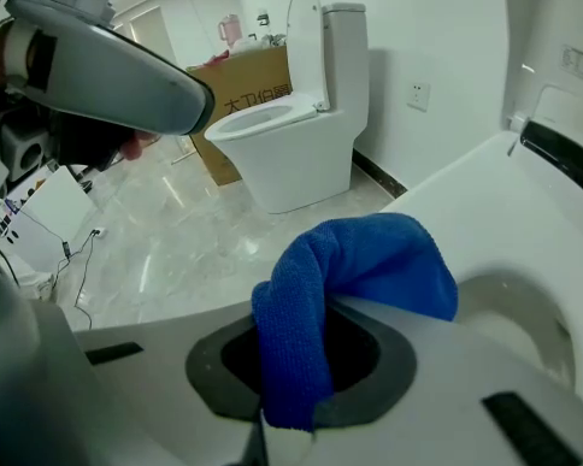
Give me the depth of the surface at (290, 128).
Answer: 0.509m
Give the depth of the surface at (365, 173) relative to the camera.
Answer: 0.894m
Give the depth of the surface at (454, 105) relative to the camera.
Answer: 0.293m
Along the optical axis, what's the offset from the surface at (452, 214) to the surface at (163, 165)?
Answer: 1.464m
How far back from the lens is the surface at (217, 206)?
Answer: 0.965m
